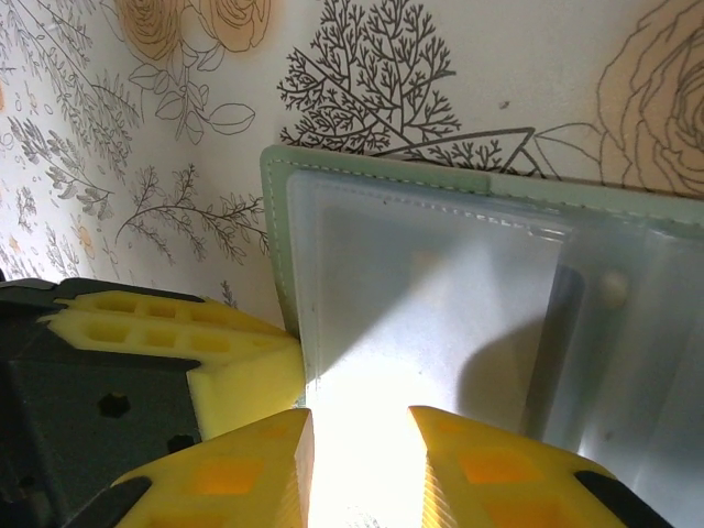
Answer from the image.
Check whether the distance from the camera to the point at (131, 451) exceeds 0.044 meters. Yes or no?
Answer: Yes
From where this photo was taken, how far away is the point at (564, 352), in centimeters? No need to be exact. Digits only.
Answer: 8
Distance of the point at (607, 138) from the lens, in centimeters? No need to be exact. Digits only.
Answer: 7
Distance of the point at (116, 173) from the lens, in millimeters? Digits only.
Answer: 175
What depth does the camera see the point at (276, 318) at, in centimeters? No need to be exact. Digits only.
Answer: 14
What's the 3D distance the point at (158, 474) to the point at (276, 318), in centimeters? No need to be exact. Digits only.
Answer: 8
